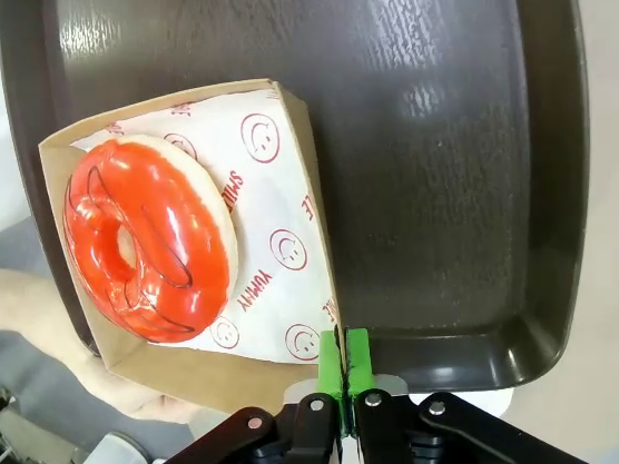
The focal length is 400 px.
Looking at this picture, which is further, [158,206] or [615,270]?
[615,270]

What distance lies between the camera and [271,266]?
0.16m

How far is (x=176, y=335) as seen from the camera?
5.94 inches

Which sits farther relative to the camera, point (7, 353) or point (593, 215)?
point (7, 353)

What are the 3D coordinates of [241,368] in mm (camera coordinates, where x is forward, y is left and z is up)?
(190, 34, -68)

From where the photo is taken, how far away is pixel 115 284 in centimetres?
15.2

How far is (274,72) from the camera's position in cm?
20.5

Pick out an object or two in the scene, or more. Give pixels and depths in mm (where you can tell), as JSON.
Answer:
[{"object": "brown cardboard tray", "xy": [303, 179]}, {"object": "red-glazed donut", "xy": [149, 237], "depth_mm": 134}]

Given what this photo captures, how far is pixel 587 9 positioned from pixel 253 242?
1.272ft

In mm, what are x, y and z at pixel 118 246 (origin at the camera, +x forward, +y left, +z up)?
(154, 79, -6)

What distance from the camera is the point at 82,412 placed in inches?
98.03

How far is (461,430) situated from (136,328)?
0.13 meters

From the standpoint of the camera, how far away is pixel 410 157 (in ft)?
0.68

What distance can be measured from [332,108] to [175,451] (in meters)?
2.75

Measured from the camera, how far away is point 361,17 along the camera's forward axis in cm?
18.6

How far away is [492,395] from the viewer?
17.59 inches

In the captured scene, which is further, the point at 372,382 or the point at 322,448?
the point at 372,382

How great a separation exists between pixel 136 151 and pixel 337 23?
0.403 ft
